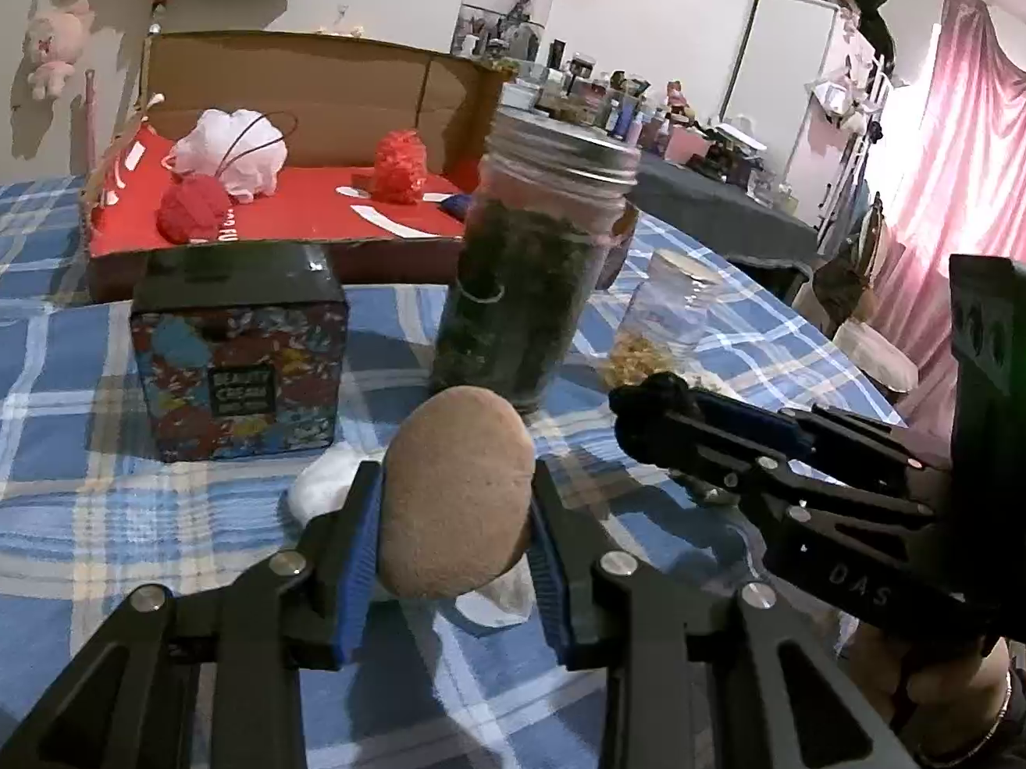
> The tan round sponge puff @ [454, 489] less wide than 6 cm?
Yes
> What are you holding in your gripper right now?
A tan, rounded soft puff
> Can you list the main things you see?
I see a tan puff, a patterned box with a dark lid, a large jar with dark contents, a smaller jar, an open cardboard box with fluffy items in it, and a second gripper.
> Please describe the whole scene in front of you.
A blue plaid cloth covers the surface, with jars, a colorful patterned box and an open red-lined cardboard box on it. Another black gripper reaches in from the right, with a person's hand below it. Behind, there is a cluttered table with many bottles and a pink curtain in bright light.
